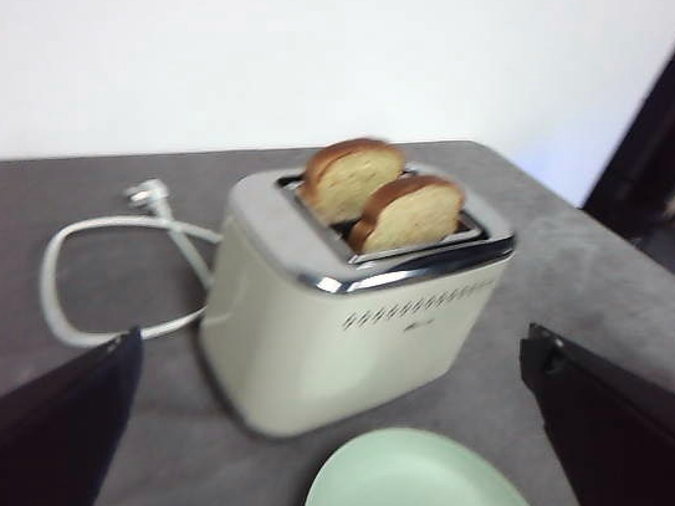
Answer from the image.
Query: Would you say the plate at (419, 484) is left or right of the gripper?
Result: Right
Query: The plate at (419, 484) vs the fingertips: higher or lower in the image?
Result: Lower
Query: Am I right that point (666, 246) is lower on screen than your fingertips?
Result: No
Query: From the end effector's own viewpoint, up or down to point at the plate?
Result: Down
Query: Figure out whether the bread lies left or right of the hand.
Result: Right
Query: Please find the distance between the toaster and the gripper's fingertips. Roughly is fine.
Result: 0.27 m
